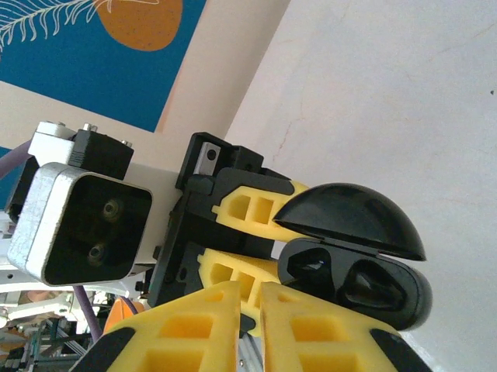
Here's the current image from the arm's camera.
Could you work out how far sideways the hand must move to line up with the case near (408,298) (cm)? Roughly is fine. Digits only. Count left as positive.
-4
